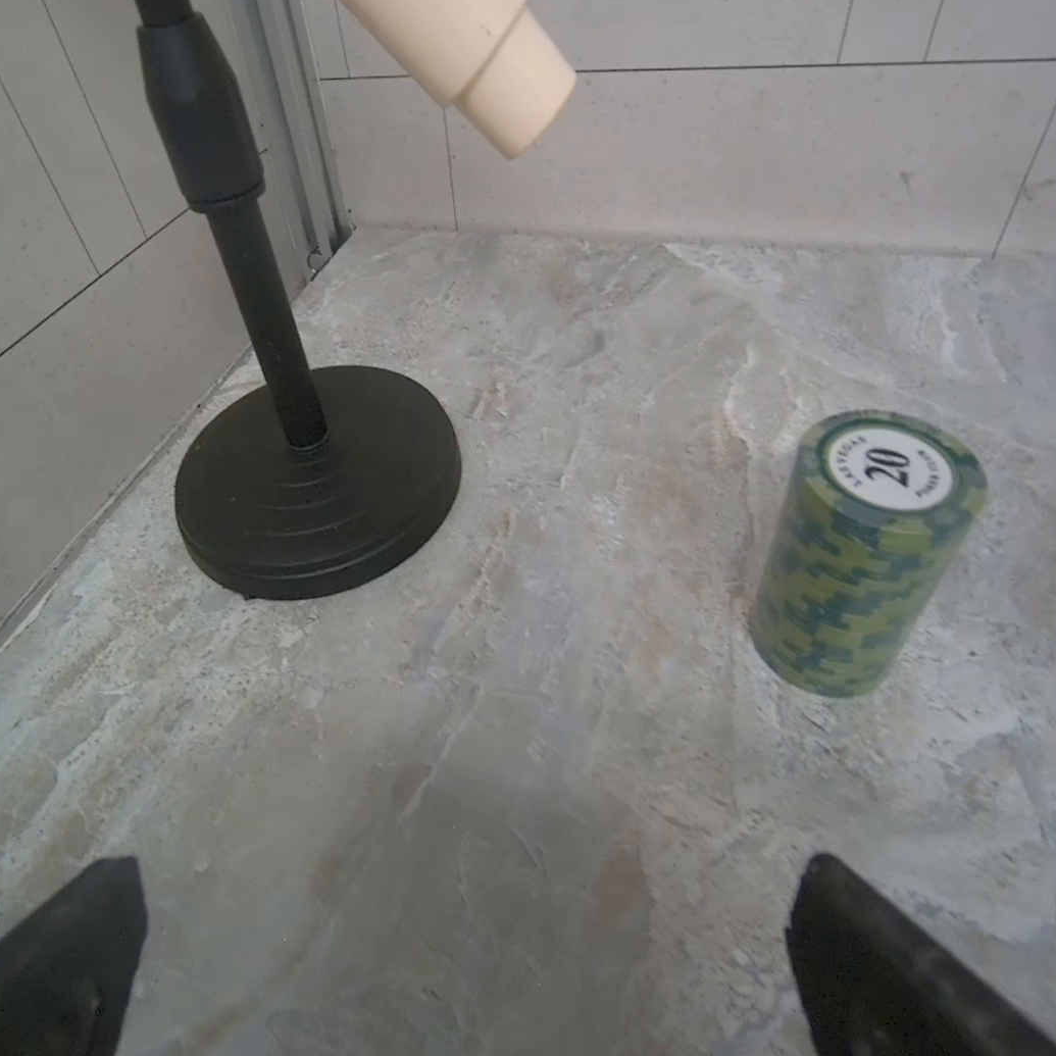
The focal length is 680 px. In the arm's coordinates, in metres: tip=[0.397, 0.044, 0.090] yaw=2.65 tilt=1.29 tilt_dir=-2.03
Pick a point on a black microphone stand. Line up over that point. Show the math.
Black microphone stand: pixel (318, 485)
Going straight down, the gripper lands at: (509, 1025)
Gap right in the picture: about -0.063 m
Gap up in the picture: about 0.153 m
Picture right, in the arm's axes = (cos(yaw), sin(yaw)) = (cos(2.65), sin(2.65)) = (-0.882, 0.472)
Picture up, in the arm's axes = (-sin(yaw), cos(yaw)) = (-0.472, -0.882)
Move = gap right * picture right + gap up * picture up = -0.063 * (-0.882, 0.472) + 0.153 * (-0.472, -0.882) = (-0.017, -0.165) m
New position = tip + move = (0.397, 0.044) + (-0.017, -0.165) = (0.380, -0.121) m
Length of the move = sqrt((-0.017)^2 + (-0.165)^2) = 0.166 m
Lined up already (within 0.02 m)? 0.166 >= 0.02, so no
